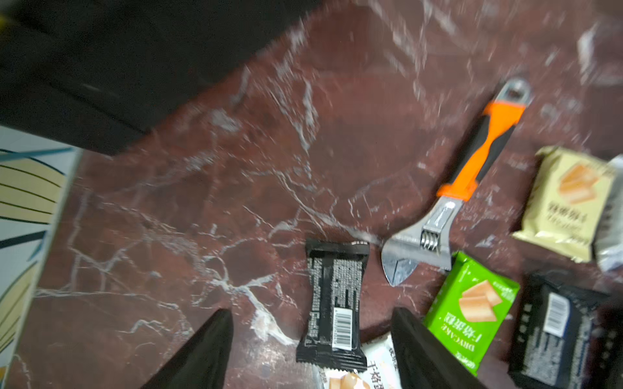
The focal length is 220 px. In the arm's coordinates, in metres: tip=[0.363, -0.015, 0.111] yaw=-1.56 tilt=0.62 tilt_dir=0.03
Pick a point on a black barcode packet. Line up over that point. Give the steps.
Black barcode packet: pixel (331, 303)
Going straight down, the gripper lands at: (312, 275)
Offset right in the image ≈ 0.015 m
Offset up in the image ≈ -0.021 m
Image right, in the arm's axes = (cos(yaw), sin(yaw)) = (cos(-1.56), sin(-1.56)) = (0.011, -1.000)
Image up, in the arm's axes = (-sin(yaw), cos(yaw)) = (1.000, 0.011)
Move = offset right × image right + offset up × image up = 0.015 × (0.011, -1.000) + (-0.021) × (1.000, 0.011) = (-0.021, -0.015) m
Goal = tip + move = (0.363, -0.015) + (-0.021, -0.015) = (0.342, -0.030) m
Length of the move = √((-0.021)² + (-0.015)²) = 0.026 m
Lined up before moving (within 0.02 m)? 0.026 ≥ 0.02, so no
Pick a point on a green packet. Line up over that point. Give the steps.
Green packet: pixel (469, 313)
Going straight down, the gripper lands at: (312, 275)
Offset right in the image ≈ 0.123 m
Offset up in the image ≈ -0.027 m
Image right, in the arm's axes = (cos(yaw), sin(yaw)) = (cos(-1.56), sin(-1.56)) = (0.011, -1.000)
Image up, in the arm's axes = (-sin(yaw), cos(yaw)) = (1.000, 0.011)
Move = offset right × image right + offset up × image up = 0.123 × (0.011, -1.000) + (-0.027) × (1.000, 0.011) = (-0.026, -0.123) m
Goal = tip + move = (0.363, -0.015) + (-0.026, -0.123) = (0.337, -0.138) m
Length of the move = √((-0.026)² + (-0.123)²) = 0.126 m
Lined up before moving (within 0.02 m)? 0.126 ≥ 0.02, so no
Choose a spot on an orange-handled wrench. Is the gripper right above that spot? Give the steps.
Orange-handled wrench: pixel (472, 169)
Going straight down, the gripper lands at: (312, 275)
Offset right in the image ≈ 0.135 m
Offset up in the image ≈ 0.081 m
Image right, in the arm's axes = (cos(yaw), sin(yaw)) = (cos(-1.56), sin(-1.56)) = (0.011, -1.000)
Image up, in the arm's axes = (-sin(yaw), cos(yaw)) = (1.000, 0.011)
Move = offset right × image right + offset up × image up = 0.135 × (0.011, -1.000) + 0.081 × (1.000, 0.011) = (0.082, -0.134) m
Goal = tip + move = (0.363, -0.015) + (0.082, -0.134) = (0.445, -0.149) m
Length of the move = √(0.082² + (-0.134)²) = 0.157 m
Lined up (within 0.02 m)? 0.157 ≥ 0.02, so no
